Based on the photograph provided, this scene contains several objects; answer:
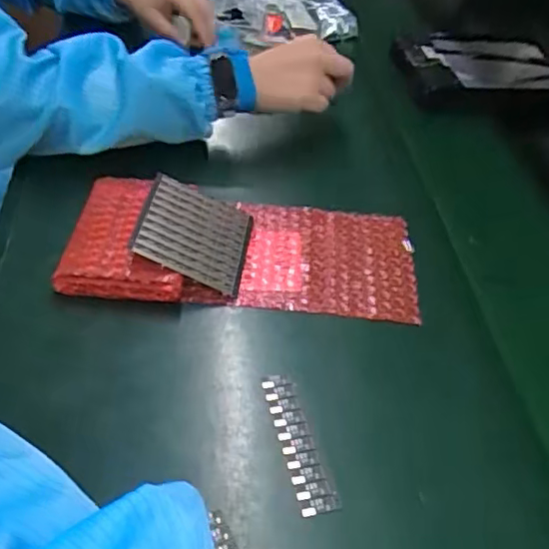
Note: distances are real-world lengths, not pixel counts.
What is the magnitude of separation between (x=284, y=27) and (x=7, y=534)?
68.8 centimetres

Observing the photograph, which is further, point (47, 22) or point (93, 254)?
point (47, 22)

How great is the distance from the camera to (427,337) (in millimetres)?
427

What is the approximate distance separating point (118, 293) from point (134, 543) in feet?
0.744

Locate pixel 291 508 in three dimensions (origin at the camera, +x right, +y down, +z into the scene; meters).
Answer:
(0.010, 0.134, 0.328)

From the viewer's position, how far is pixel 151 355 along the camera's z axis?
0.399 m

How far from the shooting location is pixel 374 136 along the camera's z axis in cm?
57.9

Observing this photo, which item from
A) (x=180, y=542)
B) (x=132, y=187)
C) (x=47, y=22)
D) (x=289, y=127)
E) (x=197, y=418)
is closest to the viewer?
(x=180, y=542)

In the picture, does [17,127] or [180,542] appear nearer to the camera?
[180,542]

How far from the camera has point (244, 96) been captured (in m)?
0.528

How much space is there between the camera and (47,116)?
1.662ft

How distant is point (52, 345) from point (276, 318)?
0.164 metres

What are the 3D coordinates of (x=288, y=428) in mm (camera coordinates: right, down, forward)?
(9, 97, 363)

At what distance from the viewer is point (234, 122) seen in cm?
61.5

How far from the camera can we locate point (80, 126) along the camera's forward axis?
513 millimetres

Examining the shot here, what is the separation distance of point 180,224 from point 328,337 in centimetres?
16.7

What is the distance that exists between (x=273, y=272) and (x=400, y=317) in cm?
10.2

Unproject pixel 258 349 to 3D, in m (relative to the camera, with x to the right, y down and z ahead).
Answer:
(-0.012, 0.053, 0.408)

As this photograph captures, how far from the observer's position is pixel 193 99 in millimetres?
528

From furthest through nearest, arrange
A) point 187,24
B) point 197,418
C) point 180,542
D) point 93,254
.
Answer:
point 187,24, point 93,254, point 197,418, point 180,542

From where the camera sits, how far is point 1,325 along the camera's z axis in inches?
16.24

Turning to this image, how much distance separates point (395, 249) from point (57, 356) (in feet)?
0.912
